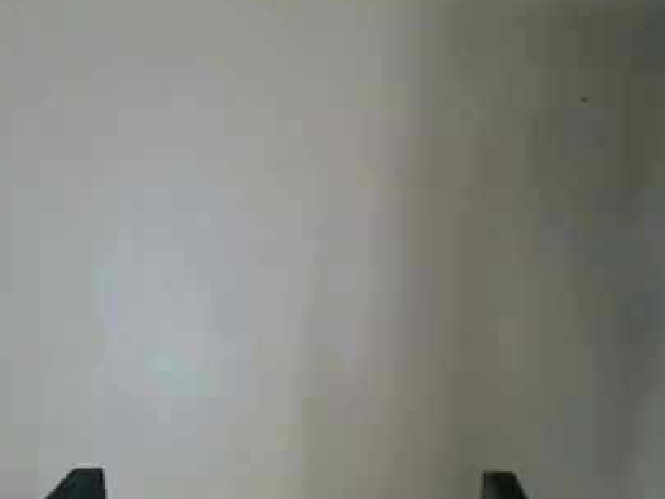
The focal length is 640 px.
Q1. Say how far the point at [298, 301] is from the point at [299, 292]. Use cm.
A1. About 0.8 centimeters

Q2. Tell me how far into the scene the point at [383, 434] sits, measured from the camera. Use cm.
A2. About 61.5 centimeters

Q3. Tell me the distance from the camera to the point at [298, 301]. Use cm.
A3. About 59.4 centimeters

